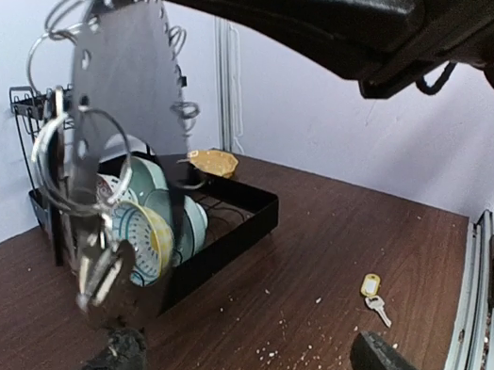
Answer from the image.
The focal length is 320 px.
Best lateral move for the gripper to line up with the silver key located at <375, 303>: right.
Horizontal direction the rack located at <229, 234> must be moved in the image to align with the gripper: right.
The vertical direction in the picture that takes the silver key located at <375, 303> to the rack located at <229, 234> is up.
